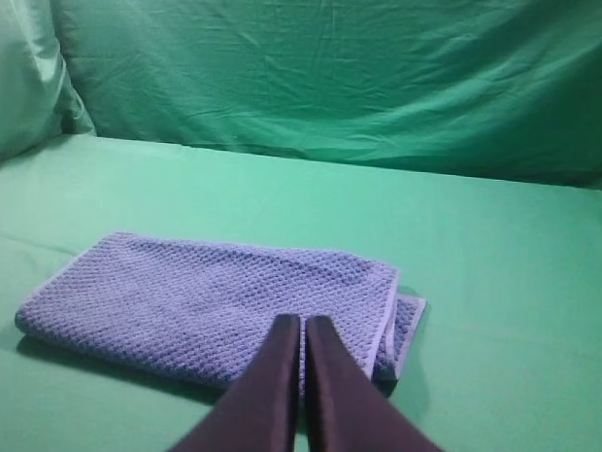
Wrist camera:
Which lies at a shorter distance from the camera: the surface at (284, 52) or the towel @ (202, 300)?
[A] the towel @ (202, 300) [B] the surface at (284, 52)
[A]
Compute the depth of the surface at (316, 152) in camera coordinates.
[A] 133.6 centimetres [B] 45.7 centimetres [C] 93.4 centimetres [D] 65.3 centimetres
[C]
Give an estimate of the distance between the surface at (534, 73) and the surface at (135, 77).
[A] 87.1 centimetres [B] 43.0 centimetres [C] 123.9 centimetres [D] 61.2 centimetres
[D]
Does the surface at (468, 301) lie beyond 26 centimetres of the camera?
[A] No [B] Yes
[B]
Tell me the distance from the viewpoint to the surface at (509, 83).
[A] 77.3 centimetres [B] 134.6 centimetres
[A]
